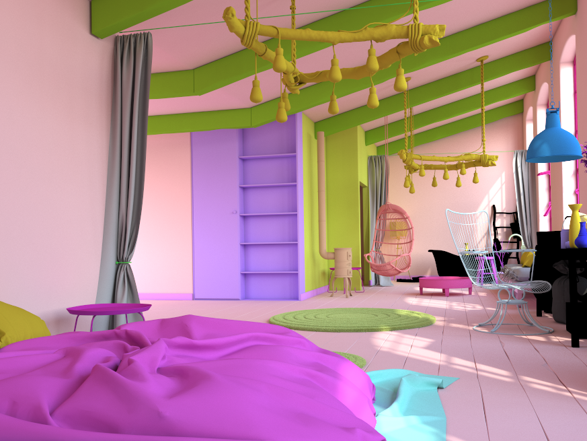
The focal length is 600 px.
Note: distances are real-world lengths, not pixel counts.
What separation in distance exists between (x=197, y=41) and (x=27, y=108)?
2.48 metres

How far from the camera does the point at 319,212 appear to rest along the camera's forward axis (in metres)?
10.2

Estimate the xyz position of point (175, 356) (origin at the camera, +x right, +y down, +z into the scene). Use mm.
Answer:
(-501, 578, 2522)

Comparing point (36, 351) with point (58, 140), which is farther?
point (58, 140)

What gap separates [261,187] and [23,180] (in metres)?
5.91

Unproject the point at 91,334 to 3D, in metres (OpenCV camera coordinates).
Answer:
(-1.02, 0.58, 3.00)

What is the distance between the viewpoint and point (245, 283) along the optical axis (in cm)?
990

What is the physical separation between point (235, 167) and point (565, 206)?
5152 mm

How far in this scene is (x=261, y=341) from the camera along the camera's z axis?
116 inches

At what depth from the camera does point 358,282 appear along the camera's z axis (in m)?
11.4

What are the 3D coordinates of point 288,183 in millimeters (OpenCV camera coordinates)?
(-75, -589, 9537)

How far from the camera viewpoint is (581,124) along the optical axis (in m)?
7.62

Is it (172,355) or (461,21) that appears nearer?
(172,355)

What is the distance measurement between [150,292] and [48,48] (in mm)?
6179

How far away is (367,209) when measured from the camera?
12.8m

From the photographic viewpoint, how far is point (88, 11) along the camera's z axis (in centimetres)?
498

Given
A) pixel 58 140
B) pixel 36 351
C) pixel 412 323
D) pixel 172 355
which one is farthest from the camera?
pixel 412 323

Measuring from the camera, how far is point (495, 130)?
549 inches

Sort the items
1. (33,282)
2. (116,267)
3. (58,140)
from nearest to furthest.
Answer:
(33,282) → (58,140) → (116,267)

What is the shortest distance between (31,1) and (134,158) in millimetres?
1413

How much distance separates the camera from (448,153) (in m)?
14.2

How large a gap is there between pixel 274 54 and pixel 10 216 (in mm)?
2324
